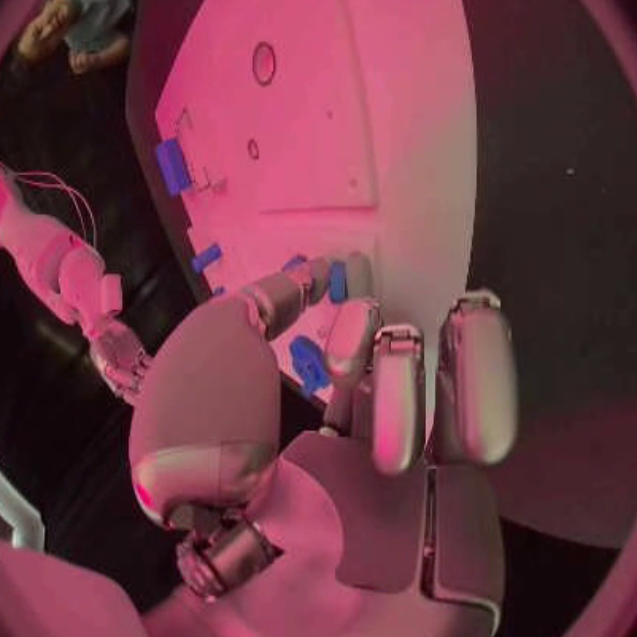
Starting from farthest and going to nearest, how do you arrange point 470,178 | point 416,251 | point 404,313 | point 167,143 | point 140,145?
point 140,145
point 167,143
point 404,313
point 416,251
point 470,178

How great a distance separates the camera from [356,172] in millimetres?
102

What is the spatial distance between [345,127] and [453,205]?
0.062 meters

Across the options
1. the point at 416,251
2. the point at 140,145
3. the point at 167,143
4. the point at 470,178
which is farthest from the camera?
the point at 140,145

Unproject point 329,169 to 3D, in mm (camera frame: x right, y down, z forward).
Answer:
(7, -67, 110)

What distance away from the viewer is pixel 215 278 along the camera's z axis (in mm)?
321

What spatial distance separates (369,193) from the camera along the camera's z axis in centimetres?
10.3

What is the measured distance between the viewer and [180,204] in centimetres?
32.4

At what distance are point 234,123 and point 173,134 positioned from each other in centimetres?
17.5

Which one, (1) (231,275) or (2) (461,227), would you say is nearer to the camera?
(2) (461,227)

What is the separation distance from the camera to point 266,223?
17.9 centimetres

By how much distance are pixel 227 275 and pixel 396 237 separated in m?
0.239

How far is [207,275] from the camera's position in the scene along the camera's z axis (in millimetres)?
340

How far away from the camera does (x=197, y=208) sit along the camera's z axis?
268mm

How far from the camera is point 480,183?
2.88 inches

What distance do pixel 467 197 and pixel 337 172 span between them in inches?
2.69

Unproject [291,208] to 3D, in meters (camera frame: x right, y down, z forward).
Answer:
(-0.019, -0.063, 0.147)

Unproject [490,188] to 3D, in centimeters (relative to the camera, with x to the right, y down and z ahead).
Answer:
(7.7, -4.6, 7.1)

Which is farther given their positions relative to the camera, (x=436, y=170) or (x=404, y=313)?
(x=404, y=313)

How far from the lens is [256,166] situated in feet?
0.475

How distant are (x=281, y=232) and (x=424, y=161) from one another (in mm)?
119

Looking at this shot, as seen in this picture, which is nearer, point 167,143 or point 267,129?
point 267,129

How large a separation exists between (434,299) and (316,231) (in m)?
0.086
